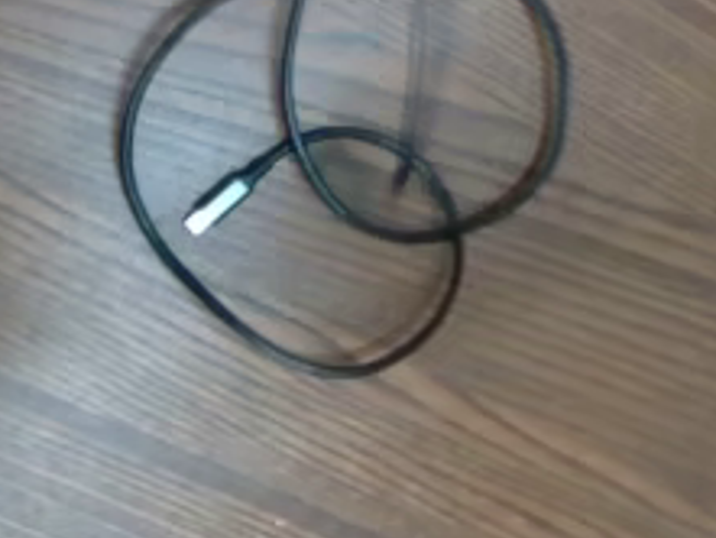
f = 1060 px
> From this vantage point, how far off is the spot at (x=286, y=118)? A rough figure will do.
About 44 centimetres.
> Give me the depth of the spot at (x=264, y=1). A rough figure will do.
Roughly 43 centimetres from the viewpoint.
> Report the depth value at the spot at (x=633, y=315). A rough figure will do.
51 centimetres, roughly.
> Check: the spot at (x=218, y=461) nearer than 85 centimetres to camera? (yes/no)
yes
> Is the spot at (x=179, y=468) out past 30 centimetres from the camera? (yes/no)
yes
